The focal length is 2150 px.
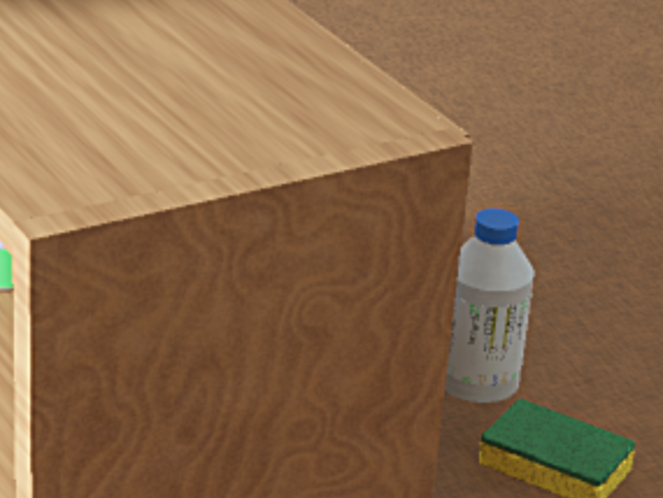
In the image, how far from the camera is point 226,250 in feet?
3.114

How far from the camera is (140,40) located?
1.072 metres

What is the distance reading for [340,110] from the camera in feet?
3.342

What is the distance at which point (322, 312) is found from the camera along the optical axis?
997 mm
